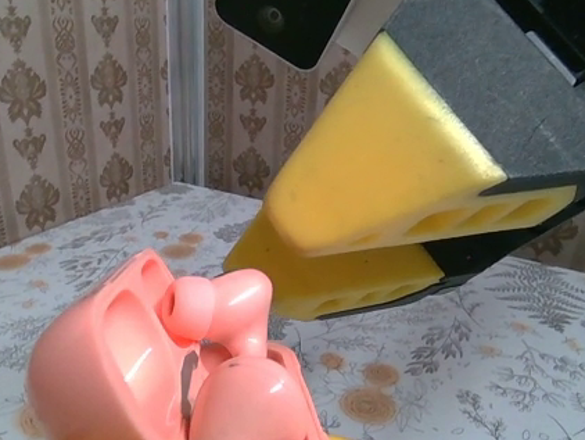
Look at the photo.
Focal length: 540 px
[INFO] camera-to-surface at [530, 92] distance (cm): 10.9
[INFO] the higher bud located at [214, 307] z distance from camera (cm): 8.3
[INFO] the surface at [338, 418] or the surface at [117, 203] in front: surface at [338, 418]
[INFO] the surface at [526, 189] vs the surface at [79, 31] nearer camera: surface at [526, 189]
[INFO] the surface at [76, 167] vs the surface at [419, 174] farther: surface at [76, 167]
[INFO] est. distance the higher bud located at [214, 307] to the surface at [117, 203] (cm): 75.5
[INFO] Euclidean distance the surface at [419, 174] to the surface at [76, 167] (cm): 69.7
